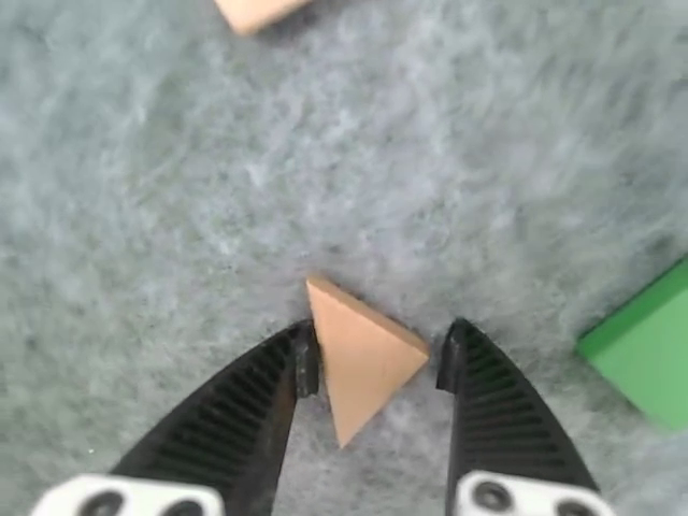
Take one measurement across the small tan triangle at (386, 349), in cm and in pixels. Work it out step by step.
Actual span ≈ 2.5 cm
Endpoints: (322, 363), (423, 342)
Apparent span = √((423 − 322)² + (363 − 342)²) = 103 px
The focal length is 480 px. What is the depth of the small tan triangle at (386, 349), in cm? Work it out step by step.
Depth = focal length × actual span ÷ apparent span = 480 × 2.5 ÷ 103 = 11.7 cm
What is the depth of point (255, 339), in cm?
12.0
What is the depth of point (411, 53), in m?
0.092
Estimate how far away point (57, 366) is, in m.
0.123
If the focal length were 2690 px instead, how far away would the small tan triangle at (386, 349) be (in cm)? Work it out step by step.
Depth = focal length × actual span ÷ apparent span = 2690 × 2.5 ÷ 103 = 65.3 cm
